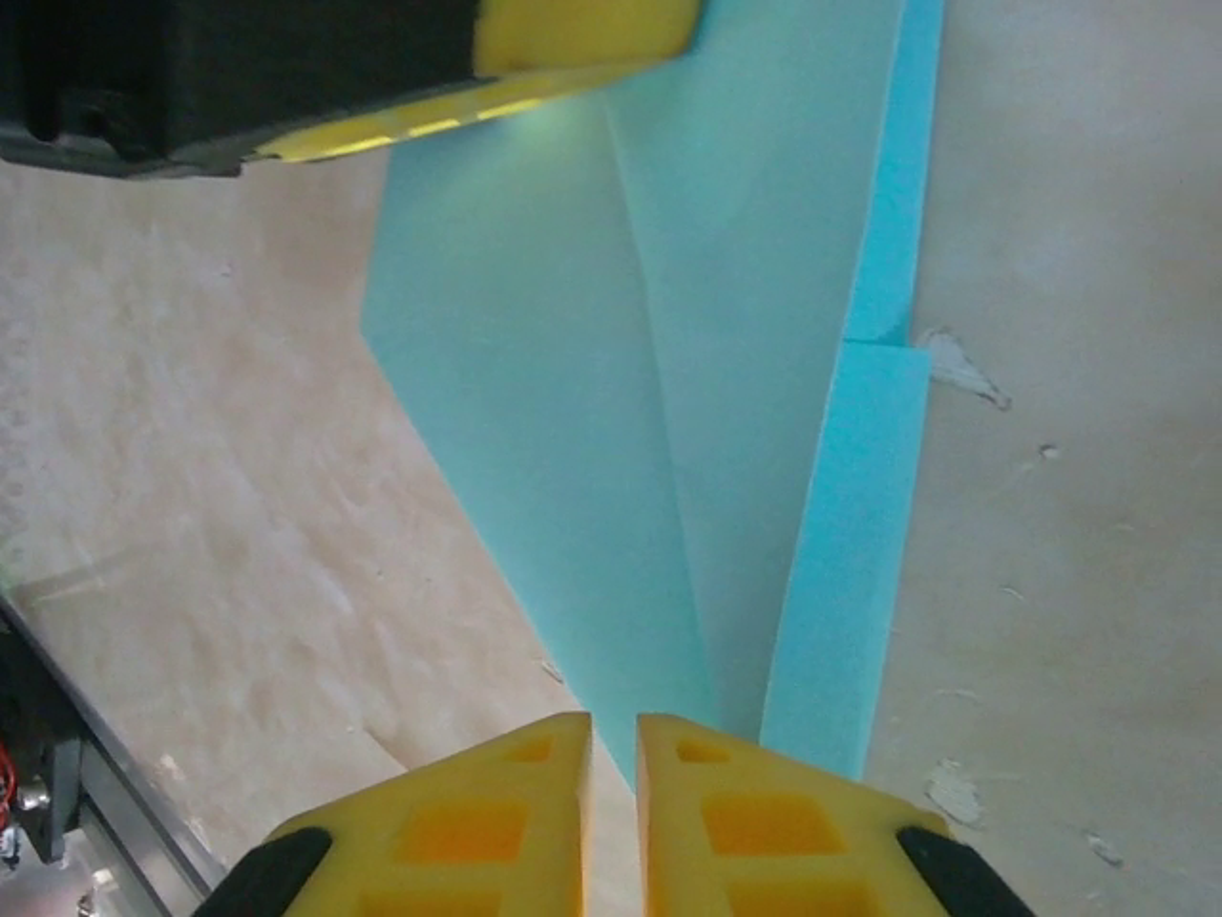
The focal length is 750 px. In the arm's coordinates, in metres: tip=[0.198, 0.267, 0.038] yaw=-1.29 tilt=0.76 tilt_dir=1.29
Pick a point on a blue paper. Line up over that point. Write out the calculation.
Blue paper: pixel (833, 635)
Where the gripper would land: (727, 686)
Gap right in the picture ≈ 0.017 m
Gap up in the picture ≈ 0.011 m
Picture right, in the arm's axes = (cos(yaw), sin(yaw)) = (cos(-1.29), sin(-1.29)) = (0.277, -0.961)
Picture up, in the arm's axes = (-sin(yaw), cos(yaw)) = (0.961, 0.277)
Move = gap right × picture right + gap up × picture up = 0.017 × (0.277, -0.961) + 0.011 × (0.961, 0.277) = (0.015, -0.013) m
Goal = tip + move = (0.198, 0.267) + (0.015, -0.013) = (0.213, 0.254) m
Distance to move = √(0.015² + (-0.013)²) = 0.01985 m
Lined up already (within 0.02 m)? 0.01985 < 0.02, so yes
